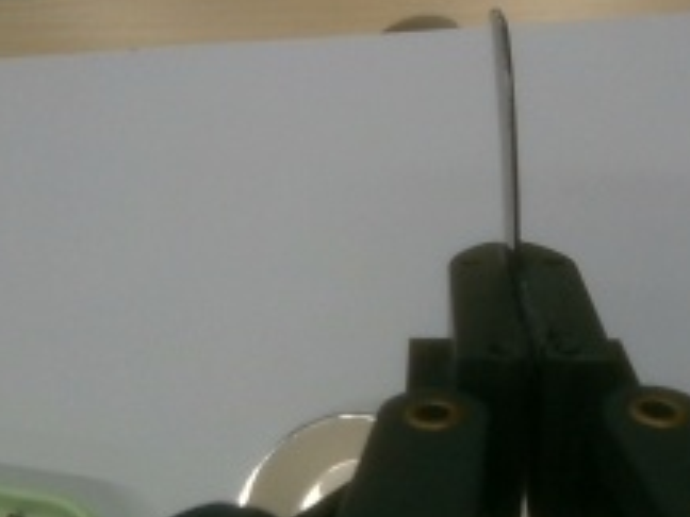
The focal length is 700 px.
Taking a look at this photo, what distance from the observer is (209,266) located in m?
0.30

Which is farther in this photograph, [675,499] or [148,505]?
[148,505]

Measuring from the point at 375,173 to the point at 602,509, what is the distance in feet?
0.76

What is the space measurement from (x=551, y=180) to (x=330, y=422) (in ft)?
0.40

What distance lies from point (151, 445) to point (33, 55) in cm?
32.0

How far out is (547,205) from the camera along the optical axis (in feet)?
0.83

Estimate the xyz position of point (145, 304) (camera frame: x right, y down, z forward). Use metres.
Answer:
(-0.080, 0.019, 0.299)

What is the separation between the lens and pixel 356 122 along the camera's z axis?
313mm

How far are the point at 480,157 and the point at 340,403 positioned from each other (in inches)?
4.43

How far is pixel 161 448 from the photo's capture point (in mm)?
258

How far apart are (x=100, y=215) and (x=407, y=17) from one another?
0.18 metres

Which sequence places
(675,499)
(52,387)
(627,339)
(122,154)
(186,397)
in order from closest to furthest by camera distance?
(675,499), (627,339), (186,397), (52,387), (122,154)

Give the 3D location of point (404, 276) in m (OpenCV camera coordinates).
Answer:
(0.023, 0.007, 0.259)

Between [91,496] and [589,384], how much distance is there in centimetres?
22.7

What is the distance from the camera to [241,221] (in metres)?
0.30

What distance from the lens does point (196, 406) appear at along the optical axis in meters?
0.26

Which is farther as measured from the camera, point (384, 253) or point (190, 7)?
point (190, 7)

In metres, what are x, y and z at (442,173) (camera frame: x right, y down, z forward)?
(0.040, -0.034, 0.279)

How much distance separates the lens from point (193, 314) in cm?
28.7

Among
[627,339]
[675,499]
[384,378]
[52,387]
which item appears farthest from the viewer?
[52,387]

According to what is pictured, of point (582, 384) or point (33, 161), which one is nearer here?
point (582, 384)

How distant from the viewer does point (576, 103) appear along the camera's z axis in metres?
0.27

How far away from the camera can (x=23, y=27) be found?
50.7cm
